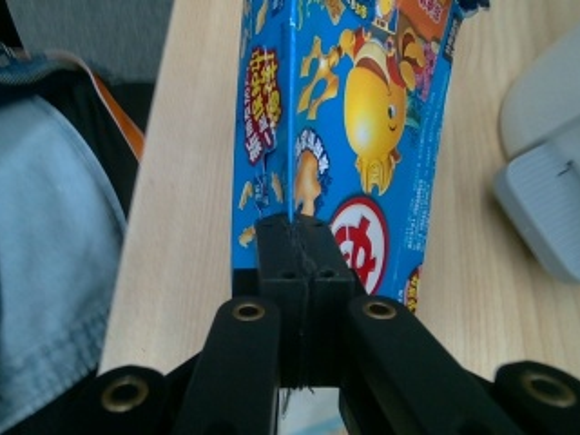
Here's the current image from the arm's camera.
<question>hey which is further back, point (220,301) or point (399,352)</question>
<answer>point (220,301)</answer>
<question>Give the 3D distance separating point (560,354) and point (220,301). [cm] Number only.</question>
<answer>18</answer>
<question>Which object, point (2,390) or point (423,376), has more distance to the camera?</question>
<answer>point (2,390)</answer>
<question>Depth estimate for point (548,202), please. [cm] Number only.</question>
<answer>20</answer>
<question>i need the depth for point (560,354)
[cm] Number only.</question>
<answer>21</answer>
